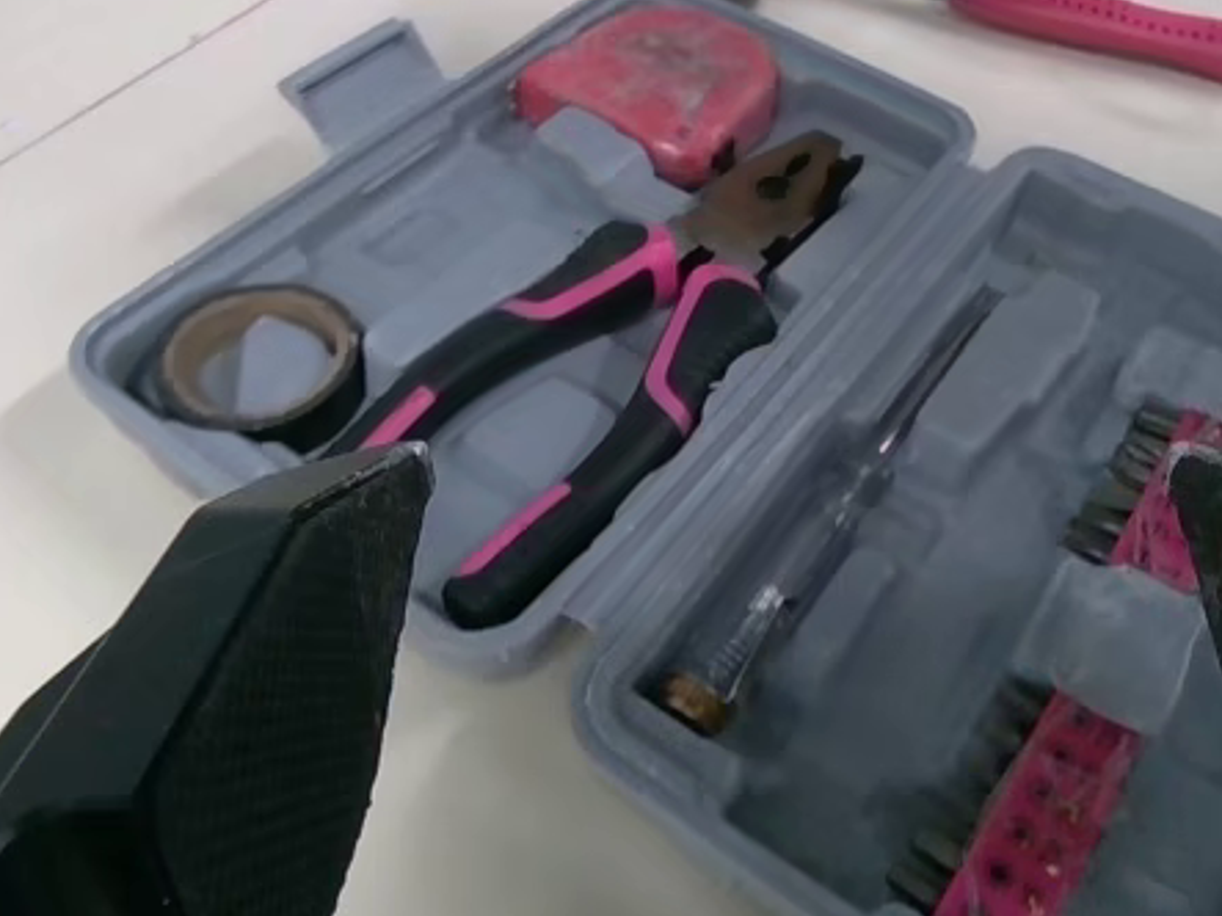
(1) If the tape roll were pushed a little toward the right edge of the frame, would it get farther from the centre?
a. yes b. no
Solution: b
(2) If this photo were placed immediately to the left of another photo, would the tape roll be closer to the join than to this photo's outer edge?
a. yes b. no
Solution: b
